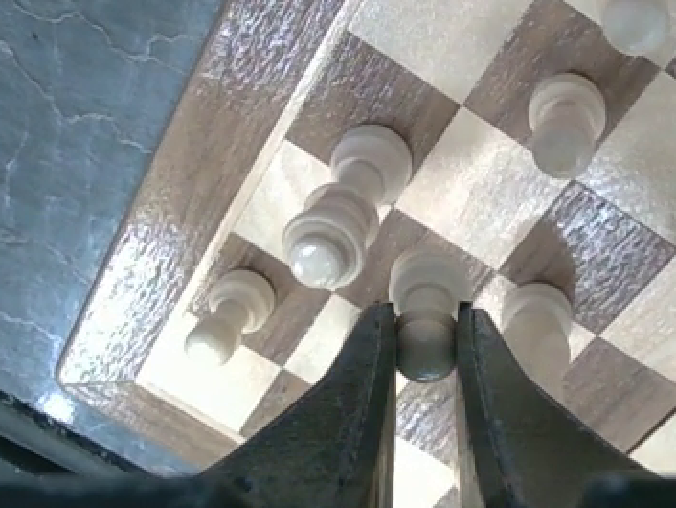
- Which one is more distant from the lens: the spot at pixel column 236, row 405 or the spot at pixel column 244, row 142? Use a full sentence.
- Checking the spot at pixel column 236, row 405 against the spot at pixel column 244, row 142, the farther from the camera turns out to be the spot at pixel column 236, row 405.
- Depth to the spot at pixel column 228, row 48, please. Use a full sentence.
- The spot at pixel column 228, row 48 appears at a camera distance of 7.4 in.
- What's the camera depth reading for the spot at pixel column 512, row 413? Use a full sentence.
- In camera coordinates, the spot at pixel column 512, row 413 has a depth of 3.6 in.
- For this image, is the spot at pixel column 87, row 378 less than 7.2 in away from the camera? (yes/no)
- no
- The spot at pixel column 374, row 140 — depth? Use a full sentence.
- From the viewpoint of this photo, the spot at pixel column 374, row 140 is 7.1 in away.
